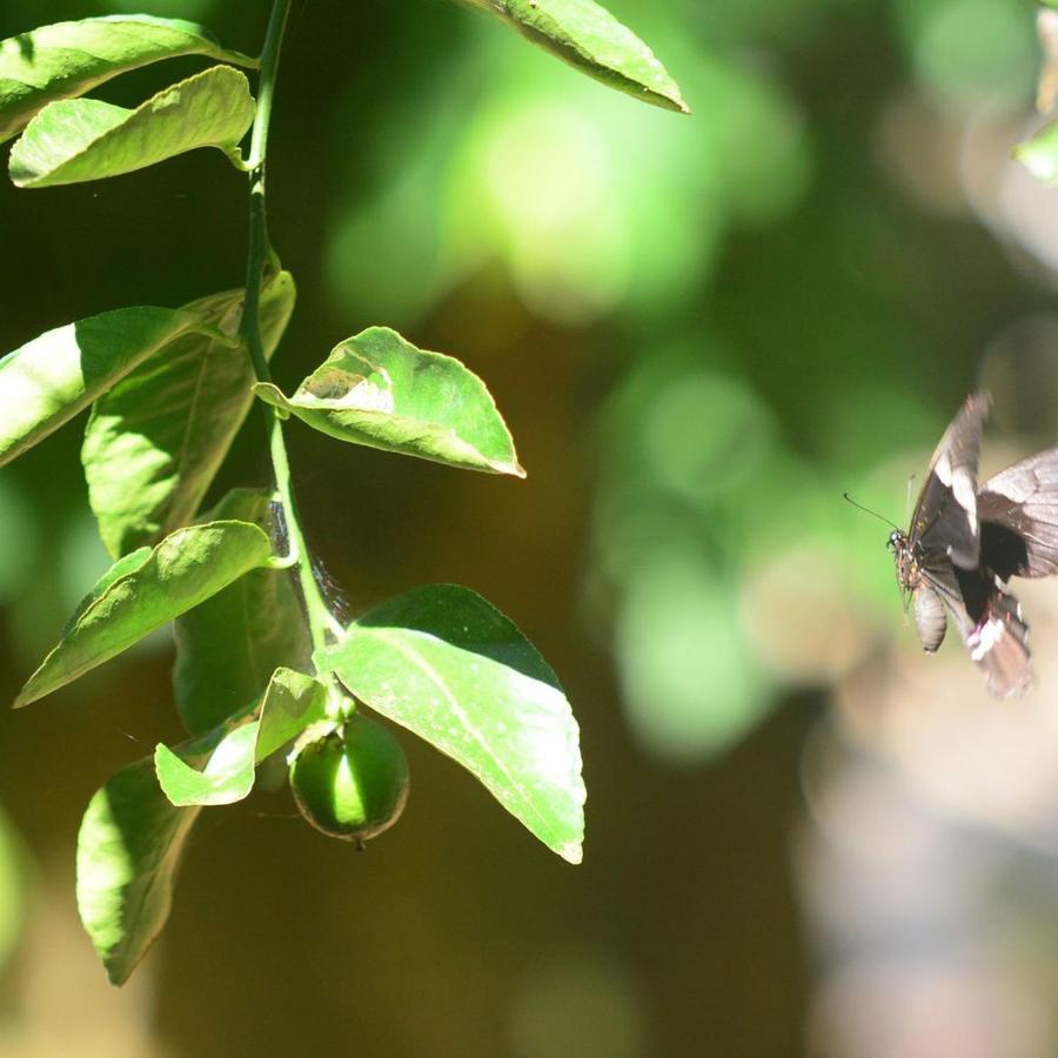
### I'm curious how wide the unripe green lime at (352, 781) is. [centimetres] Roughly is fine. Format: JSON
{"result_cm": 3}

### Check the length of the citrus leaf at (176, 420). [centimetres] Roughly is fine. Format: JSON
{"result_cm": 9}

### depth from camera for the unripe green lime at (352, 781)
[centimetres] Roughly is fine. Format: JSON
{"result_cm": 51}

### Can you tell how far the citrus leaf at (176, 420) is from the camera (centimetres)? Roughly is fine. Format: JSON
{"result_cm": 57}

